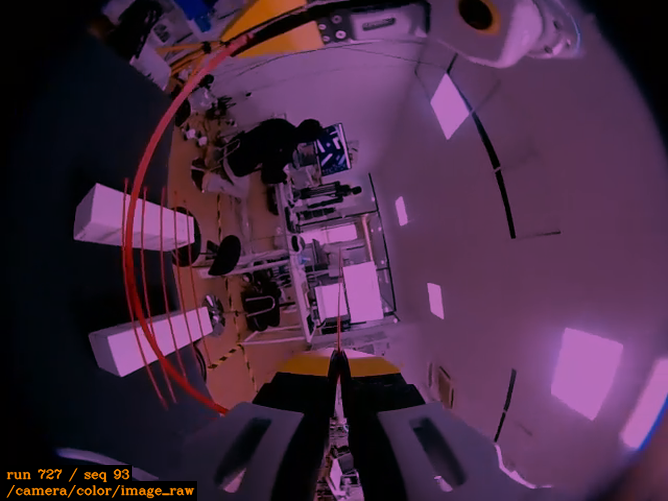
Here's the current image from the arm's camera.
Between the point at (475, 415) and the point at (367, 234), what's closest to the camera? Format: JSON {"estimate": "point at (475, 415)"}
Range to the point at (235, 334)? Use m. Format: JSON {"estimate_m": 1.91}
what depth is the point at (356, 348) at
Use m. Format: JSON {"estimate_m": 4.35}
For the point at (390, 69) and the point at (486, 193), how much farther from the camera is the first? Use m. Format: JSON {"estimate_m": 0.33}
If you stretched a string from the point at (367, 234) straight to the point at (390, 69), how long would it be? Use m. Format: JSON {"estimate_m": 3.45}
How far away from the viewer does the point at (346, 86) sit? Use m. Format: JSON {"estimate_m": 2.36}
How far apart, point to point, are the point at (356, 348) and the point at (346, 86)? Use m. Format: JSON {"estimate_m": 4.72}
